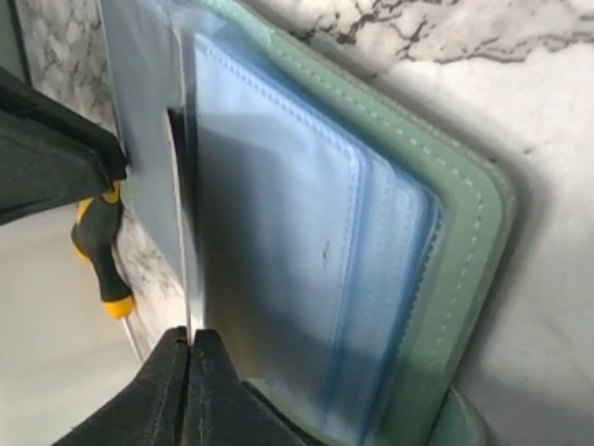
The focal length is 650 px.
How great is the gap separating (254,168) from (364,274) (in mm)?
36

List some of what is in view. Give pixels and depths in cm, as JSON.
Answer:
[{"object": "sleeves", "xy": [300, 237], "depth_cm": 12.7}, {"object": "card", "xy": [185, 229], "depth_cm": 17.1}]

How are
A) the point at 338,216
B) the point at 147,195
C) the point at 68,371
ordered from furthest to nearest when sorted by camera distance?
the point at 68,371 > the point at 147,195 > the point at 338,216

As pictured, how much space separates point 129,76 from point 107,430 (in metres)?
0.127

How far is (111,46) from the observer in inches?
7.64

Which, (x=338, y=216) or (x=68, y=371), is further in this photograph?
(x=68, y=371)

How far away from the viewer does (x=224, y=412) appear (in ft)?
0.298

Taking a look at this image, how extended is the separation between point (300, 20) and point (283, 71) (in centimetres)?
1.2

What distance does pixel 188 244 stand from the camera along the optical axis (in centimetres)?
17.2

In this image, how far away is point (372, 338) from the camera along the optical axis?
0.380 ft

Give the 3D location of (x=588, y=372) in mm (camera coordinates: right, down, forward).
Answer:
(38, 20, 89)

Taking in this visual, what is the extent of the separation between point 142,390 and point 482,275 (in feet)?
0.179

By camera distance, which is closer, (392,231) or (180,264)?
(392,231)

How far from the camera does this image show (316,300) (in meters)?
0.129

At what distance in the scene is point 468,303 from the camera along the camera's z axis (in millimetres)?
98

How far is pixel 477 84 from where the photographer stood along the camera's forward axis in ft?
0.307

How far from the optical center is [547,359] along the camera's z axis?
3.72 inches

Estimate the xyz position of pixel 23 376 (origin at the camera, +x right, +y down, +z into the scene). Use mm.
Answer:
(-123, 69, 276)
